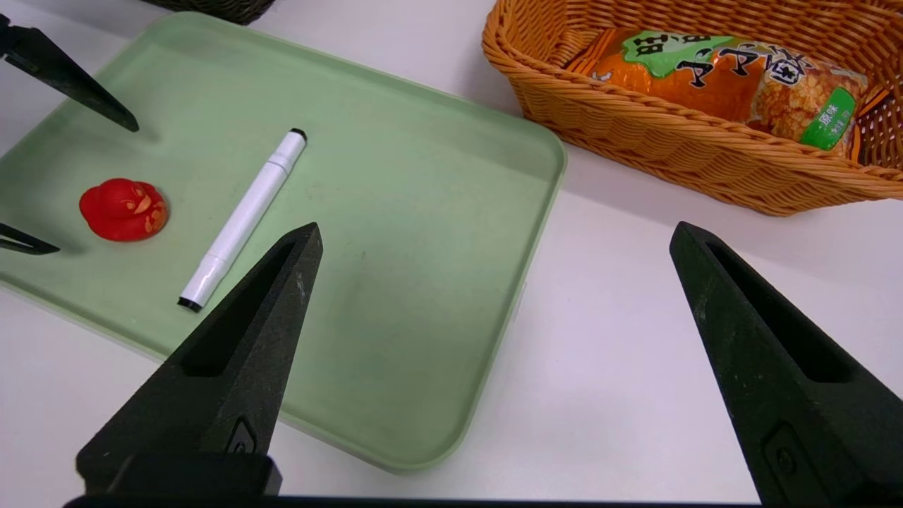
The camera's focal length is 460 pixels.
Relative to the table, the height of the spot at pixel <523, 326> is 0 centimeters.
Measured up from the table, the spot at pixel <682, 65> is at 7 centimeters.
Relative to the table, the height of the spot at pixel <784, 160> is 8 centimeters.
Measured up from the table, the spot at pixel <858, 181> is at 8 centimeters.
